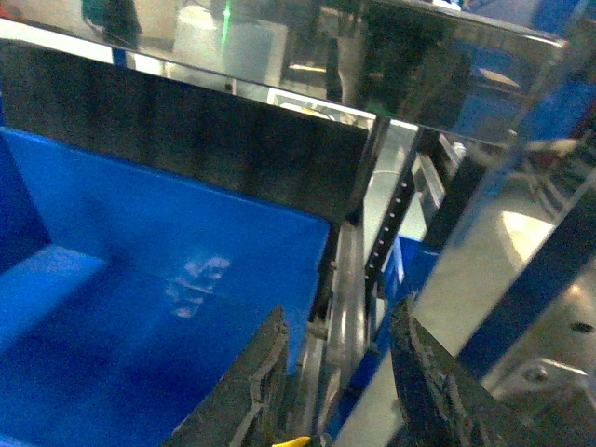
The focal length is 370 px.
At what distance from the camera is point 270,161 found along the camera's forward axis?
0.45 metres

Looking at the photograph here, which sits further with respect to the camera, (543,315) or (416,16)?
(543,315)

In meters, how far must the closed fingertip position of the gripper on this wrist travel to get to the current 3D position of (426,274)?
0.09

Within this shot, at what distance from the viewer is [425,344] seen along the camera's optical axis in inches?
3.19

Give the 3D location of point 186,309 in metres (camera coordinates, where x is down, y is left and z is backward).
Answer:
(0.109, 0.160, -0.508)

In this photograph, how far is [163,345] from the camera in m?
0.46

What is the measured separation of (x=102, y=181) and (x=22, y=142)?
0.11 metres

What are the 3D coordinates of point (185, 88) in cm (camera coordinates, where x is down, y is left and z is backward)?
(-16.2, 13.7, -43.2)

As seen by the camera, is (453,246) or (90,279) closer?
(453,246)

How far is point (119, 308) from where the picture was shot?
0.49 metres

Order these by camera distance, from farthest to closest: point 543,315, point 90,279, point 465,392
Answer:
1. point 90,279
2. point 543,315
3. point 465,392

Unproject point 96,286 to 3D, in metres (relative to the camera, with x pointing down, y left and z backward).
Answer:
(0.079, 0.287, -0.515)

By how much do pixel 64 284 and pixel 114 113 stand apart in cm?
24.2

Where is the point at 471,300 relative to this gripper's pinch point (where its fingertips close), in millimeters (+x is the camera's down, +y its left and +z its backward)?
(11, -69, -75)

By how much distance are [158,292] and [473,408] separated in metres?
0.52

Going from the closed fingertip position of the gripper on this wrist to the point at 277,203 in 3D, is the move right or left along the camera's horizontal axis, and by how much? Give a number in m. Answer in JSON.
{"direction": "left", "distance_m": 0.043}

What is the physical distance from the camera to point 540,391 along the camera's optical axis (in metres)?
0.26

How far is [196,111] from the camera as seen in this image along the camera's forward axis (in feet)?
1.44

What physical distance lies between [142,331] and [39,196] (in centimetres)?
24.4

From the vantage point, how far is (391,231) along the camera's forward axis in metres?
0.99

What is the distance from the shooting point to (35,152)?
48.6 centimetres

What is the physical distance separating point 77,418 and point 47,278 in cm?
21.8

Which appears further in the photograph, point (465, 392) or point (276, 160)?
point (276, 160)

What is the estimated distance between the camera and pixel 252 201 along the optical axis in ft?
1.48

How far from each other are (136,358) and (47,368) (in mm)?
90

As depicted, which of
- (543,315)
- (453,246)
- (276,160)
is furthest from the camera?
(276,160)

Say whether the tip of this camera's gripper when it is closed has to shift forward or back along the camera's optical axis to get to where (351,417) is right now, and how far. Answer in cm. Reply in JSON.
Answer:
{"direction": "forward", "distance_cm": 17.1}
